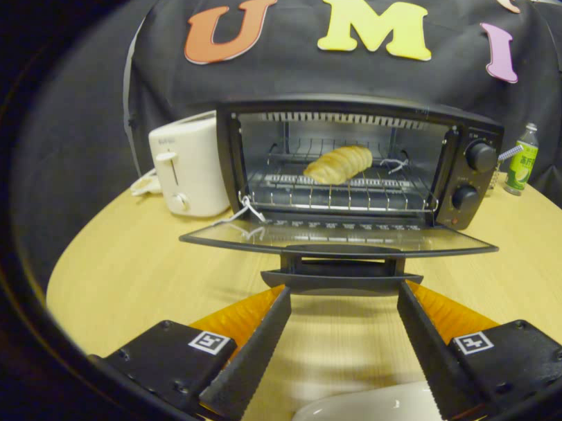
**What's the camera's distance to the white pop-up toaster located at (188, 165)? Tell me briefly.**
About 0.283 meters.

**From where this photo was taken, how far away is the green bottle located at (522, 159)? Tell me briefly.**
It's about 0.263 meters away.

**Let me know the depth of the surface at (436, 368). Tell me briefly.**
It's about 0.052 meters away.

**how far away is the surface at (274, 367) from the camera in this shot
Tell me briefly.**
Maybe 0.145 meters.

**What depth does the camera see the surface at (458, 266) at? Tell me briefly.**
I'd estimate 0.197 meters.

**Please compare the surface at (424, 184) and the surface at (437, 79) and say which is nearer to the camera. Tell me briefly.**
The surface at (424, 184), it seems.

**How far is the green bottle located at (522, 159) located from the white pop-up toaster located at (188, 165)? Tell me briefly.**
The distance is about 0.632 meters.

